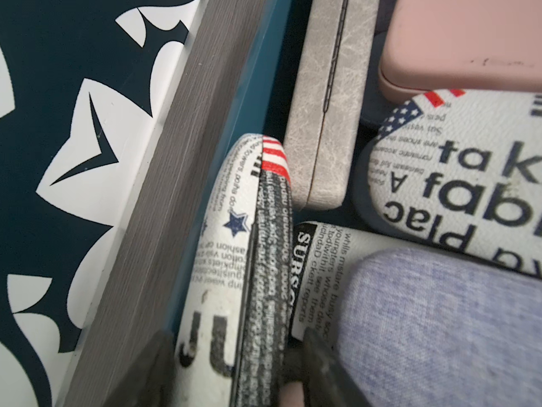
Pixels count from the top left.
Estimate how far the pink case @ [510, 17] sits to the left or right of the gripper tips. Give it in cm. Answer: right 11.0
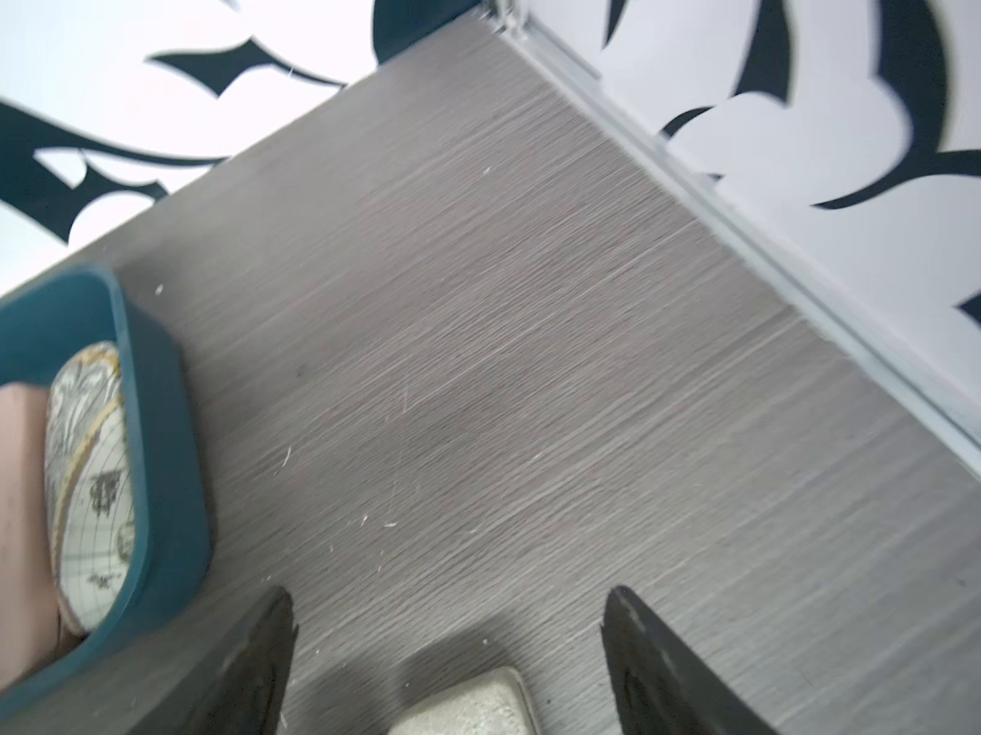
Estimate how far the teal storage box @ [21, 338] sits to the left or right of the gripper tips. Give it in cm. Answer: left 32.9
